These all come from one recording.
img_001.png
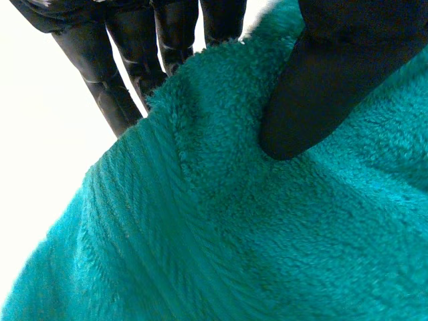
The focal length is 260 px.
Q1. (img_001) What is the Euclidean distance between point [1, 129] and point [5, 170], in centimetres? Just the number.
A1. 7.9

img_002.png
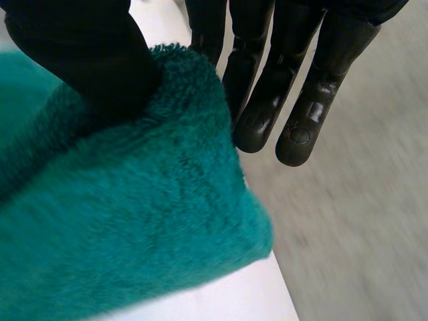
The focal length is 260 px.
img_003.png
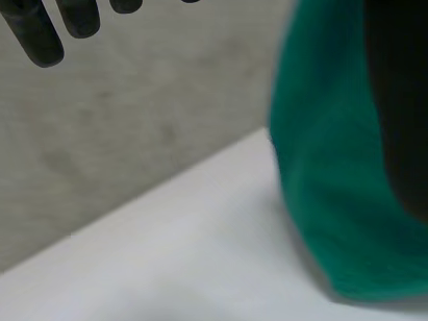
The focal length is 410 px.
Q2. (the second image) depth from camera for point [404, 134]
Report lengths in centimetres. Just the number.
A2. 52.2

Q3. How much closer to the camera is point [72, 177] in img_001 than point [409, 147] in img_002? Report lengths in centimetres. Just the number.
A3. 11.0

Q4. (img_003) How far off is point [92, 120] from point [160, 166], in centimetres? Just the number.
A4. 13.4

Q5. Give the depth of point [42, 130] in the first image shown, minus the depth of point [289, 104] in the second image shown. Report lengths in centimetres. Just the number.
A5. -9.4

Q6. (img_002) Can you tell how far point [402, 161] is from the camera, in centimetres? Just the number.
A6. 51.9

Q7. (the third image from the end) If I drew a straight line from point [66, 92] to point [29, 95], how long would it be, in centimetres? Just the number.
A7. 6.6

